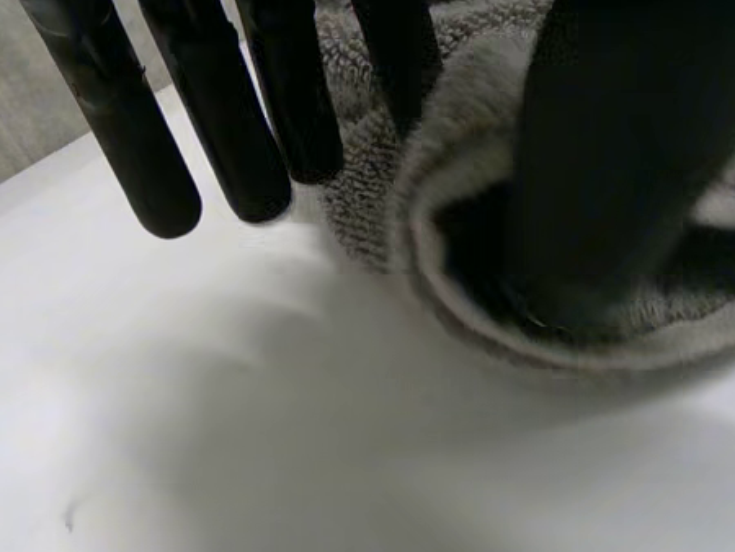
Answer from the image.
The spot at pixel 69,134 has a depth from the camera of 62.5 cm.
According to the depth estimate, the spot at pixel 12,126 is 59.1 cm from the camera.
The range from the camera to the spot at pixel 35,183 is 56.3 cm.
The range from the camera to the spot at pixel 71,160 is 58.3 cm.
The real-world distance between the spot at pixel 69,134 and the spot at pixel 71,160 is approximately 5.8 cm.
